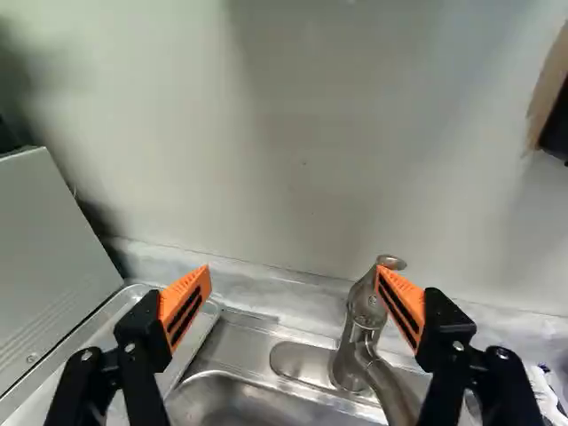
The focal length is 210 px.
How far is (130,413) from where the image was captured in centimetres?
7.8

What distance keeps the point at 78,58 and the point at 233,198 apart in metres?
0.293

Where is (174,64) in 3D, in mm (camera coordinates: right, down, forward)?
(-149, -199, 264)

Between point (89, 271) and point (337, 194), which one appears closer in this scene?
point (337, 194)

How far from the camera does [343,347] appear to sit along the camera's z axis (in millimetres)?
288

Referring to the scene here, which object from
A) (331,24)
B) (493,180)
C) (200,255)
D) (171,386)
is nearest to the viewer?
(331,24)

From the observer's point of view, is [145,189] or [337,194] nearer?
[337,194]

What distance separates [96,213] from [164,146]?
0.286m

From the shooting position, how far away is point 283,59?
0.235 metres

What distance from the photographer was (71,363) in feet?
0.310

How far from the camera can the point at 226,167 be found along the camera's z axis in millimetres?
324

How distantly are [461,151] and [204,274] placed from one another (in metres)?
0.299

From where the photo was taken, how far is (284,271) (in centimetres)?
40.2

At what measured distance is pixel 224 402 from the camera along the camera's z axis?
345mm

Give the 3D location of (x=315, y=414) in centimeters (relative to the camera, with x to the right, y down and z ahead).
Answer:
(3.5, 28.7, 31.1)

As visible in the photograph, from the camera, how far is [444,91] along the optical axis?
0.707 feet

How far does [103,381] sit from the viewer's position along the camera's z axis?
10.2 cm

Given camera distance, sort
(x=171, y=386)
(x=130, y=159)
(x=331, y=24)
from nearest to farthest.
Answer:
(x=331, y=24) < (x=171, y=386) < (x=130, y=159)

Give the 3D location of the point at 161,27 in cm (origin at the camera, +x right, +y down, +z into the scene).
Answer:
(-15.5, -23.1, 24.5)

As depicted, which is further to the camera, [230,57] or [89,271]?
[89,271]

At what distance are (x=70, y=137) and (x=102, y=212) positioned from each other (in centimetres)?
15.9

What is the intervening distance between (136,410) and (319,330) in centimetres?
36.7

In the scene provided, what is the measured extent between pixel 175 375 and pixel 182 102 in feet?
1.347
